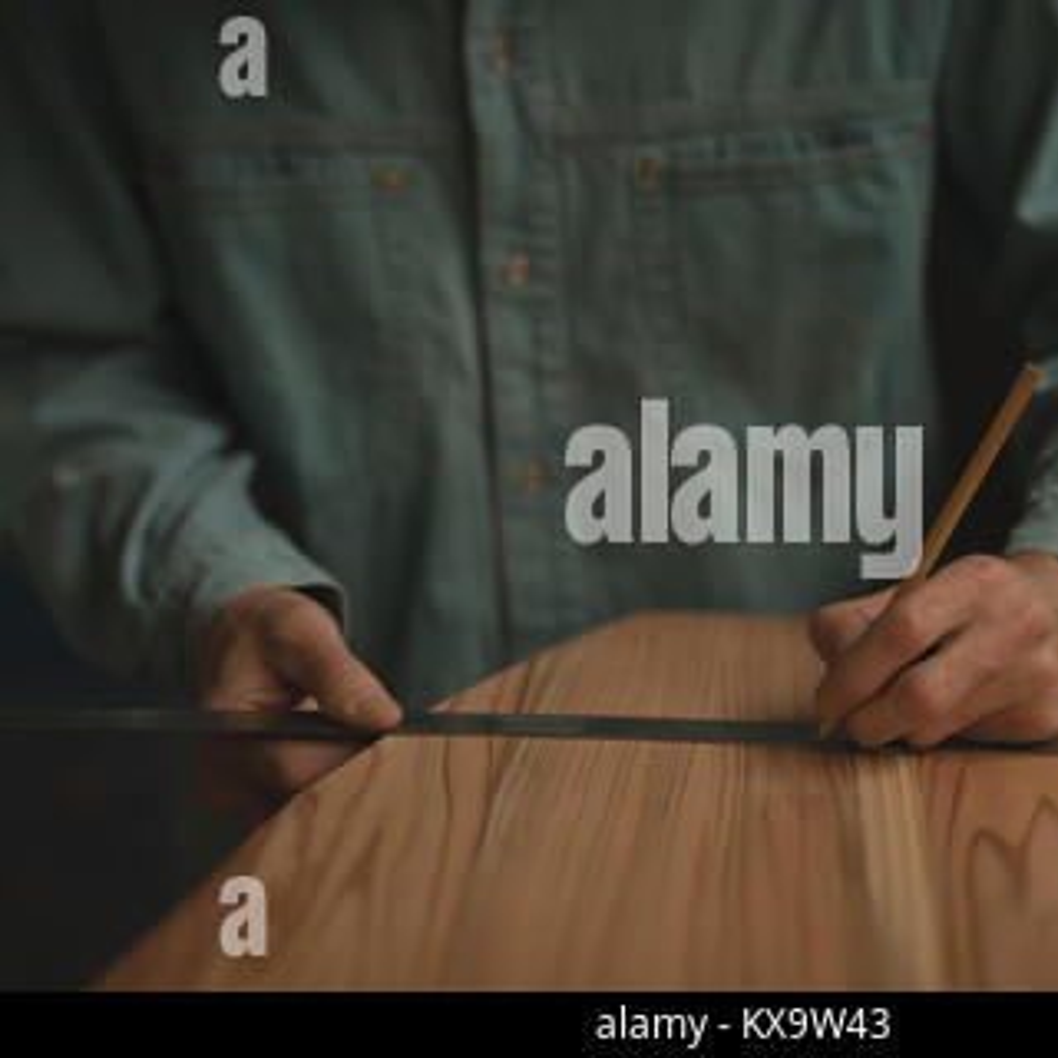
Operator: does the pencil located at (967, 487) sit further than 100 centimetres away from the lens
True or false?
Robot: false
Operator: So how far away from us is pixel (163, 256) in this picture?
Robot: 88.6 centimetres
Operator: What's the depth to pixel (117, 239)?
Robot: 86.5 centimetres
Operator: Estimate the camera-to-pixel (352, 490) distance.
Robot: 88.6 centimetres
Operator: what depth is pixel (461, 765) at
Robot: 62.2 centimetres
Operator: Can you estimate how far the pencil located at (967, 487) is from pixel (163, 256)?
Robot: 49.3 centimetres
